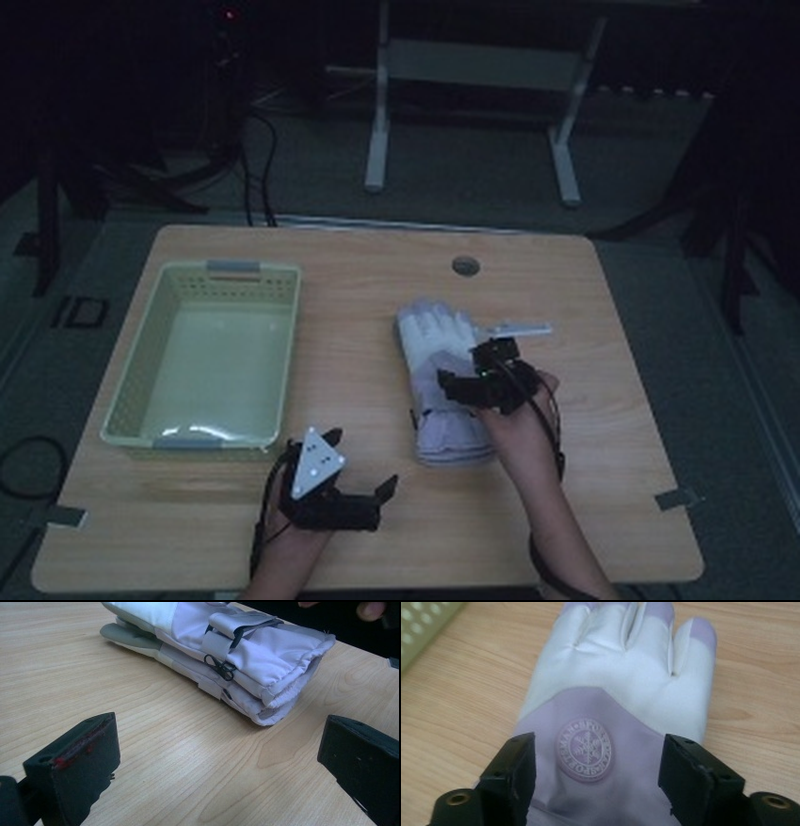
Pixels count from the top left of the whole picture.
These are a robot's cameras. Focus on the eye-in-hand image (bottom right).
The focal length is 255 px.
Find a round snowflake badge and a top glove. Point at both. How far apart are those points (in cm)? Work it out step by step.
Round snowflake badge: pixel (583, 748), depth ~ 11.6 cm
Top glove: pixel (618, 690), depth ~ 13.0 cm
Difference across the image ~ 3.5 cm
Depth difference = 13.0 - 11.6 = 1.4 cm
Straight-line distance = sqrt(difference across the image**2 + depth difference**2) = sqrt(3.5**2 + 1.4**2) = 3.8 cm
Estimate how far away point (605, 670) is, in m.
0.134
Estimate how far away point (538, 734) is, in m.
0.126
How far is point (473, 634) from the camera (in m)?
0.269
